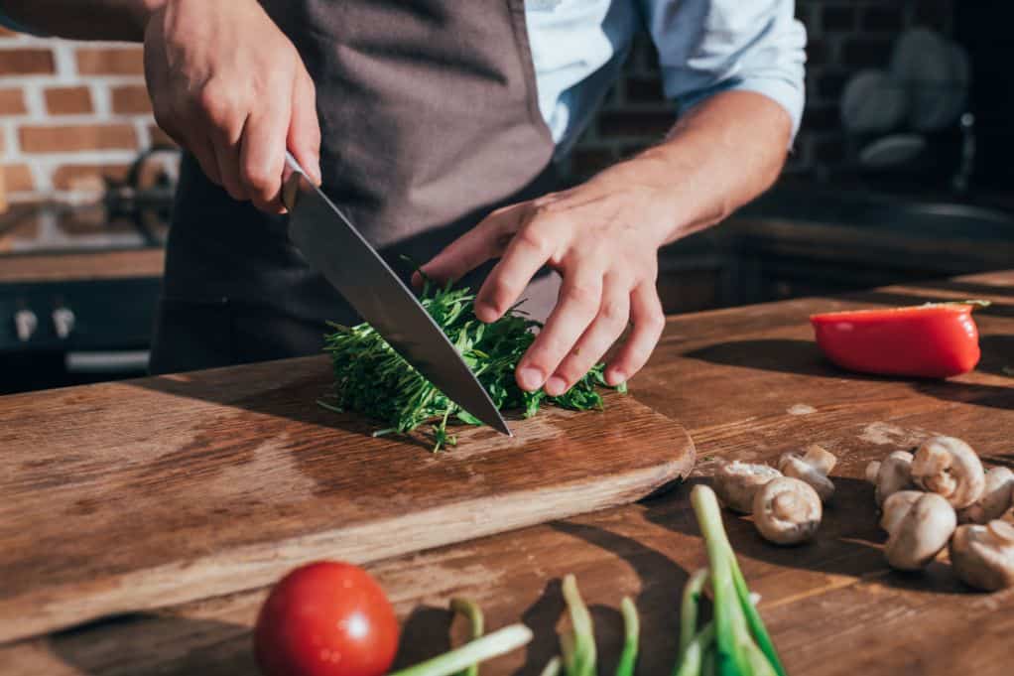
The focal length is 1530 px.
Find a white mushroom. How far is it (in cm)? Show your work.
Pixel: (917, 529)
Opposite edges: (894, 568), (937, 494)
Apparent span = sqrt((937 - 894)^2 + (568 - 494)^2) = 86 px
Real span ≈ 4.4 cm
Depth = focal length * real span / apparent span = 1530 * 4.4 / 86 = 78.3 cm
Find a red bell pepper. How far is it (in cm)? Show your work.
Pixel: (902, 339)
Opposite edges: (817, 337), (976, 339)
Apparent span = sqrt((976 - 817)^2 + (339 - 337)^2) = 159 px
Real span ≈ 11.3 cm
Depth = focal length * real span / apparent span = 1530 * 11.3 / 159 = 108.7 cm
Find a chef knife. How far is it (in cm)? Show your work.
Pixel: (379, 294)
Opposite edges: (286, 153), (505, 434)
Apparent span = sqrt((505 - 286)^2 + (434 - 153)^2) = 356 px
Real span ≈ 22.1 cm
Depth = focal length * real span / apparent span = 1530 * 22.1 / 356 = 95.0 cm
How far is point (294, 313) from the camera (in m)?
1.206
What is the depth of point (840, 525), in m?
0.864
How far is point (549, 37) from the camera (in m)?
1.192
